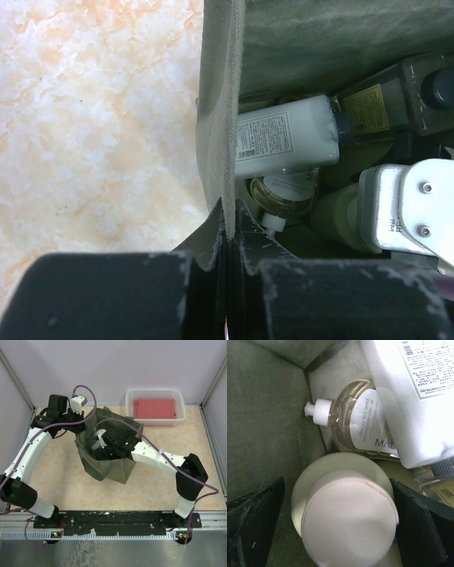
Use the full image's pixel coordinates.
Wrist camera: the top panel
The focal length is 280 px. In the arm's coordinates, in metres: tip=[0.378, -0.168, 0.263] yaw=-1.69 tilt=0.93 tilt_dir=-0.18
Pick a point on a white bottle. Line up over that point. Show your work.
White bottle: at (283, 139)
Going straight down, the gripper lands at: (220, 193)
Error right in the image ~ 0.066 m
Error up in the image ~ 0.062 m
Image right, in the arm's axes = (cos(yaw), sin(yaw)) = (cos(-1.69), sin(-1.69)) = (-0.119, -0.993)
Image up, in the arm's axes = (-sin(yaw), cos(yaw)) = (0.993, -0.119)
Move = error right * image right + error up * image up = 0.066 * (-0.119, -0.993) + 0.062 * (0.993, -0.119) = (0.054, -0.073) m
Target = tip + move = (0.378, -0.168) + (0.054, -0.073) = (0.432, -0.241) m
Length of the move = sqrt(0.054**2 + (-0.073)**2) = 0.091 m
Lined up already (within 0.02 m)? 0.091 >= 0.02, so no
